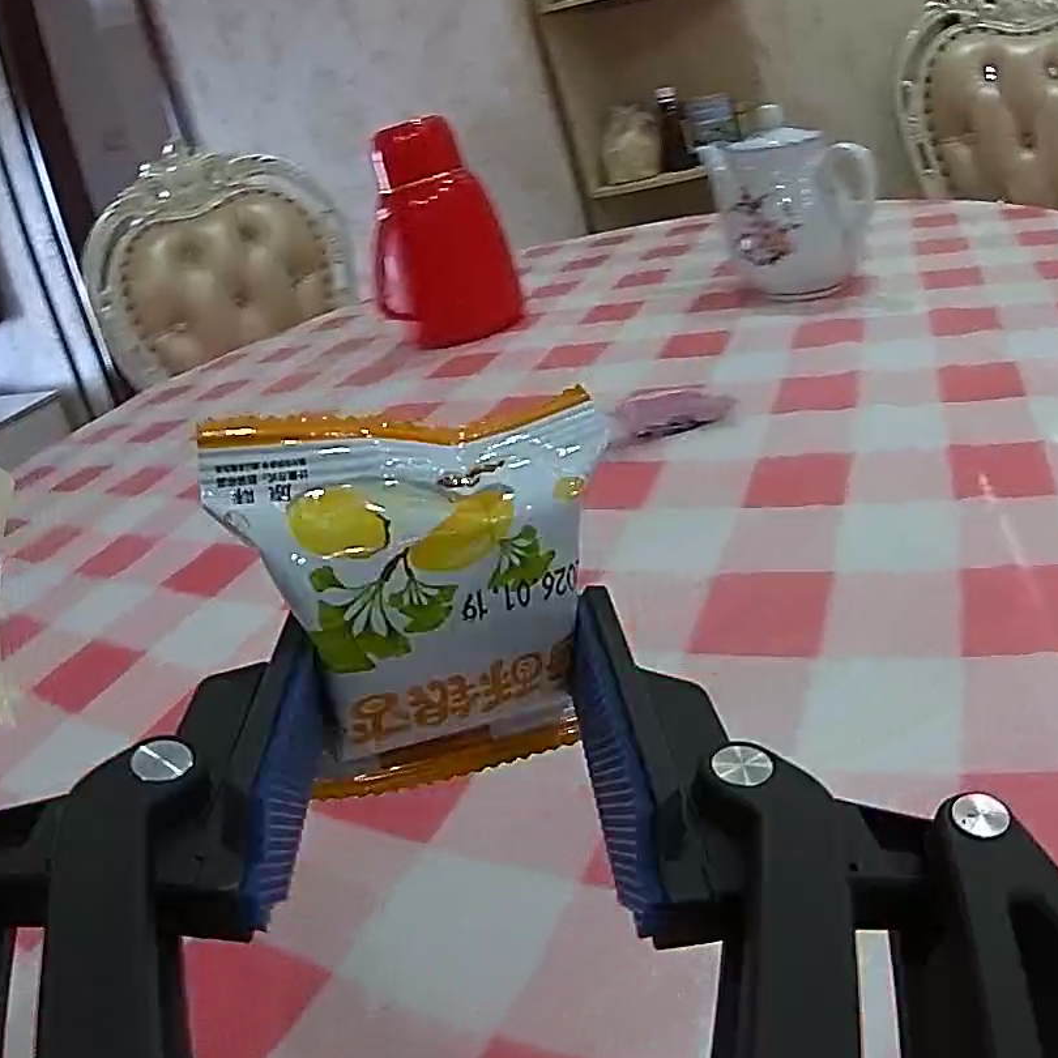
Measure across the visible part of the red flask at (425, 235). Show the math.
Physical size ≈ 13.0 cm
Edge pixels: (375, 252), (494, 212)
Size in the image = sqrt((494 - 375)^2 + (252 - 212)^2) = 126 px
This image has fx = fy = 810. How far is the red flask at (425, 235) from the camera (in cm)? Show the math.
Distance from the camera = focal length * physical size / size in the image = 810 * 13.0 / 126 = 83.6 cm
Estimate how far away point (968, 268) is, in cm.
61.6
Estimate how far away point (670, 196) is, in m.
1.458
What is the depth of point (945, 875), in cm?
5.3
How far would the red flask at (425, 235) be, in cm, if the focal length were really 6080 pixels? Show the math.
Distance from the camera = focal length * physical size / size in the image = 6080 * 13.0 / 126 = 627.3 cm
